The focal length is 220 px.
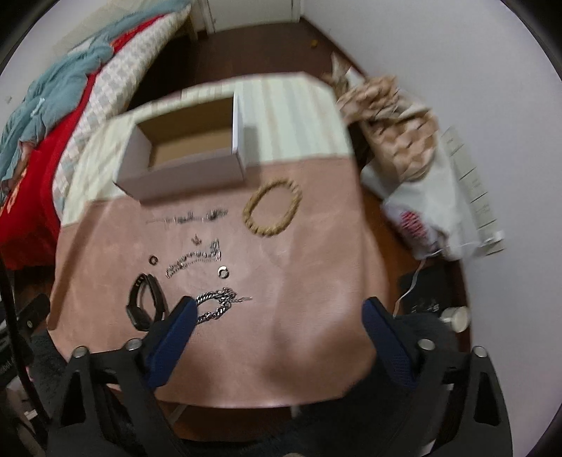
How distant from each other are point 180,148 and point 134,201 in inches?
4.57

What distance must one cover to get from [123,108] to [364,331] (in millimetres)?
839

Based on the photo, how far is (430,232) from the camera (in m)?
0.525

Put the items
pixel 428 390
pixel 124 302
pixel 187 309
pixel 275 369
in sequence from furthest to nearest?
pixel 124 302, pixel 275 369, pixel 187 309, pixel 428 390

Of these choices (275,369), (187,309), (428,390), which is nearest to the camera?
(428,390)

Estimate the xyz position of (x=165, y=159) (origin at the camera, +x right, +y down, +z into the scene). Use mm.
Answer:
(-190, -132, 310)

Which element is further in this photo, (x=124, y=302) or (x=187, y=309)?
(x=124, y=302)

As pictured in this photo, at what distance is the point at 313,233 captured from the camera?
269 millimetres

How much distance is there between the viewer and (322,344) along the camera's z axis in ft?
0.756

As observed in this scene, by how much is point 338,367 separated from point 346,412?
0.061 meters

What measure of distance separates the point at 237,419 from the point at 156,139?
813 mm

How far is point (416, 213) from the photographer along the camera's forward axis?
552mm

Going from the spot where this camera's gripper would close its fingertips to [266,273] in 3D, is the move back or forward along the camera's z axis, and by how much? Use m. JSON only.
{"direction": "forward", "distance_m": 0.128}

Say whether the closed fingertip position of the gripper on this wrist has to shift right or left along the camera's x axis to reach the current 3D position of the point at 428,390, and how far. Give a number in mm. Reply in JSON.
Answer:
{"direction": "right", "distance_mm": 46}

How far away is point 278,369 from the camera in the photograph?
0.735 feet

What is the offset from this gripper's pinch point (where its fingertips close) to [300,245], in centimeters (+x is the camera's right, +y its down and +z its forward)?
(2.5, -2.9, 13.6)

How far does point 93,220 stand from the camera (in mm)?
276

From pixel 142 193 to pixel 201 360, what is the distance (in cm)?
24.6

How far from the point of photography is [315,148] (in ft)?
0.998

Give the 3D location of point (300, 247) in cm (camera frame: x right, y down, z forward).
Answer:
(2.6, 1.0, 26.4)

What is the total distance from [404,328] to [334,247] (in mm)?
189

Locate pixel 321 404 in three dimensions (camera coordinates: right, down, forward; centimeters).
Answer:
(5.3, 20.8, 21.0)

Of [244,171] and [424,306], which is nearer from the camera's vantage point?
[244,171]

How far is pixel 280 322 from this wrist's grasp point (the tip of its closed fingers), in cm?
12.7

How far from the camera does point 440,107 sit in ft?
1.667

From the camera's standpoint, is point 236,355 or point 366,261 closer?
point 236,355

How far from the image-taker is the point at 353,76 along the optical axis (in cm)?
67.5
